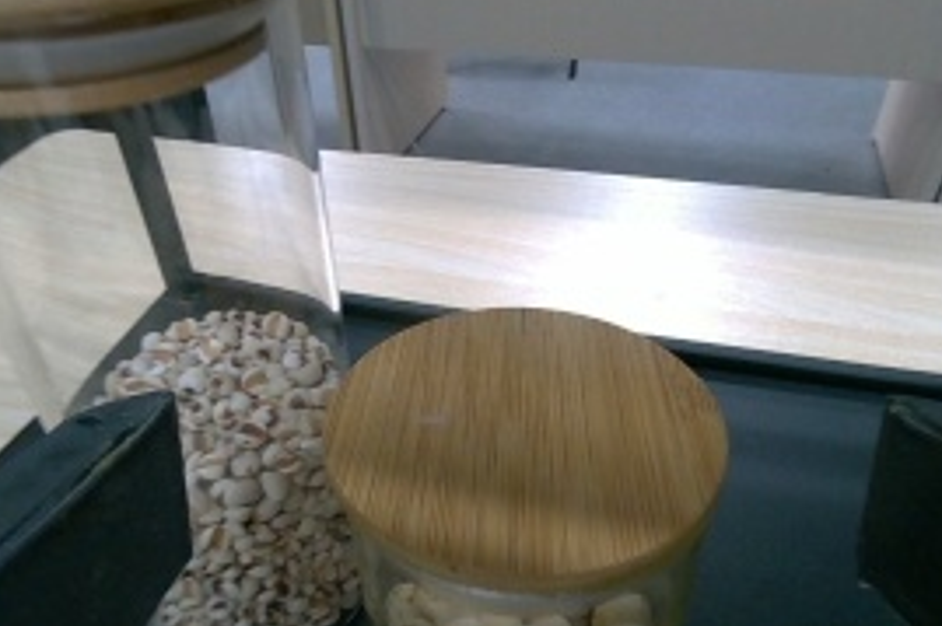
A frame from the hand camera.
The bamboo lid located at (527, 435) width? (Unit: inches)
3 inches

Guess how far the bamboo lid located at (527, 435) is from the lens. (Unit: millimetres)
146 millimetres

